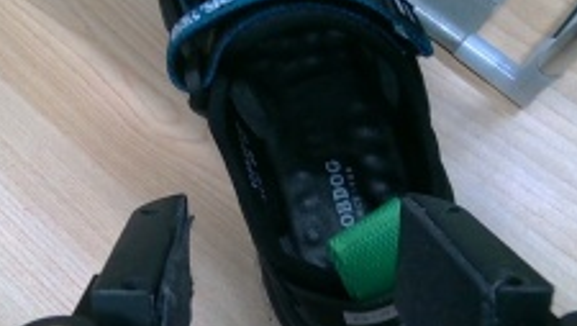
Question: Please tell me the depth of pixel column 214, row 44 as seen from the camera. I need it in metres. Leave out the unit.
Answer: 0.147

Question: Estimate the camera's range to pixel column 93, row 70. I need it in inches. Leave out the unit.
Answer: 9.1

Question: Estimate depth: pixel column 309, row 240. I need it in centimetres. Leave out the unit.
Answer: 18.5

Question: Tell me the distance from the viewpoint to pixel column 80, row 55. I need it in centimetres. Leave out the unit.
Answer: 23.2

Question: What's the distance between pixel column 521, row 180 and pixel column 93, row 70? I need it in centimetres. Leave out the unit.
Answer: 17.9

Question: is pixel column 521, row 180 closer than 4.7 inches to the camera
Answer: no

